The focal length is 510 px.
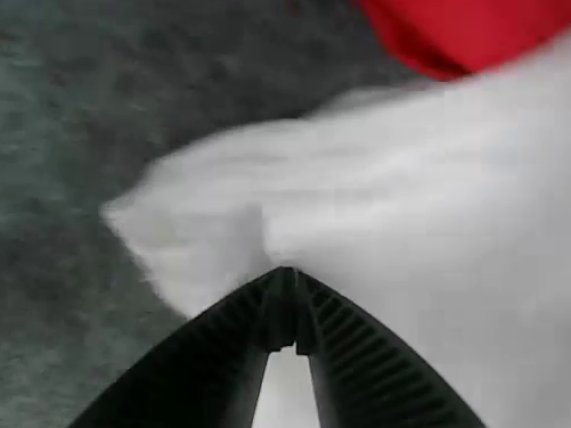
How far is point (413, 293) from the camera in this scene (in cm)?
15.1

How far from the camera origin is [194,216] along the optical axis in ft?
0.487

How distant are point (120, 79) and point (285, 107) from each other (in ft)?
0.137

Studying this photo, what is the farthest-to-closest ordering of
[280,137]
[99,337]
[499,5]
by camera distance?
[99,337] → [280,137] → [499,5]

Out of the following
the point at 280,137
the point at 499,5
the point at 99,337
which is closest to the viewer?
the point at 499,5

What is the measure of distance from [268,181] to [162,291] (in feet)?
0.164

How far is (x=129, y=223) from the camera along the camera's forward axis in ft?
0.496

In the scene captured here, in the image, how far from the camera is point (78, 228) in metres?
0.153

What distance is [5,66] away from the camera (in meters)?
0.133

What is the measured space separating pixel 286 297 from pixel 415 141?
0.053 m

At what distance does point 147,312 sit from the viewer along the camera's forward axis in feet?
0.543

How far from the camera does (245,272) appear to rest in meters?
0.152

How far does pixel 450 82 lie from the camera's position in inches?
4.92

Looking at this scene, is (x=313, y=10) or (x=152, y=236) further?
(x=152, y=236)

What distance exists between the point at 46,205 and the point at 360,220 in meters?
0.088

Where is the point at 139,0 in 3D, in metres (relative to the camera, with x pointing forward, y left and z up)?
(0.123, 0.034, 0.050)

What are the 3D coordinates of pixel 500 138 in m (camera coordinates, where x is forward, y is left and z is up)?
(0.131, -0.056, 0.020)

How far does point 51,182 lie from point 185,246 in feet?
0.130

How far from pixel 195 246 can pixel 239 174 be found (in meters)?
0.027

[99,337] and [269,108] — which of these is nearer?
[269,108]

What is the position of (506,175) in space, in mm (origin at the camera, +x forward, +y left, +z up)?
(135, -60, 10)

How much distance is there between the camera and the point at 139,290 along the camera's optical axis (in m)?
0.162

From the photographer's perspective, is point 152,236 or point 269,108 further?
point 152,236
